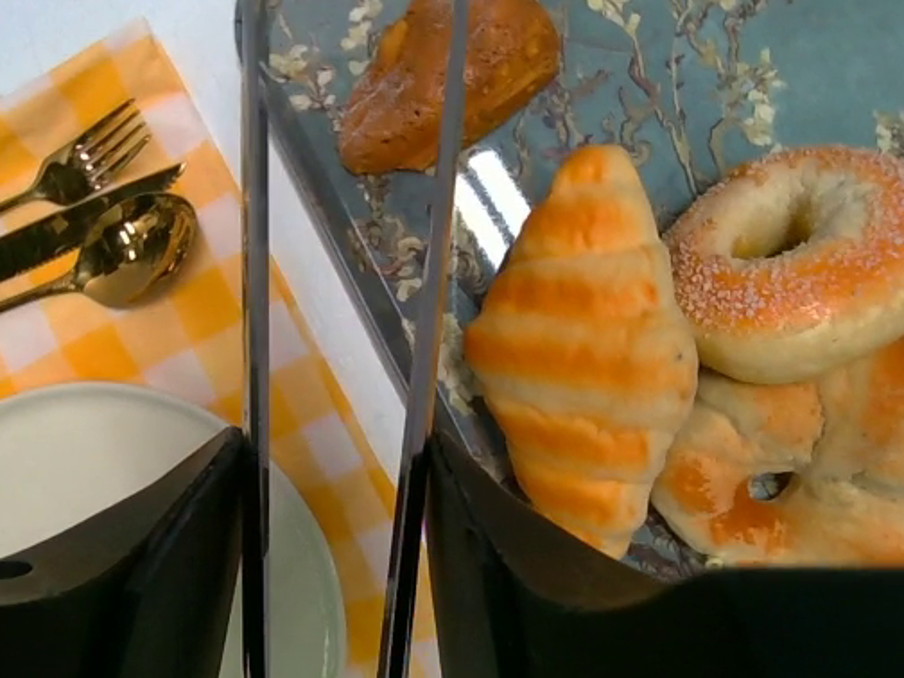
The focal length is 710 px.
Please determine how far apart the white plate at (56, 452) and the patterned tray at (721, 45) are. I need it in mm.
I get 325 millimetres.
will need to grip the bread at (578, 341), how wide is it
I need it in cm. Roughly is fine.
Best guess: 7 centimetres.
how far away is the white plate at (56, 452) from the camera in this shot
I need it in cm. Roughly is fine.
30 centimetres from the camera.
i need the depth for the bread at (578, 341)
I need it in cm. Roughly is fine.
Estimated at 22 centimetres.
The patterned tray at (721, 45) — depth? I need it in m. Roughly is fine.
The depth is 0.28 metres.
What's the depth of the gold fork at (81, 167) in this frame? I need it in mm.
About 301 millimetres.
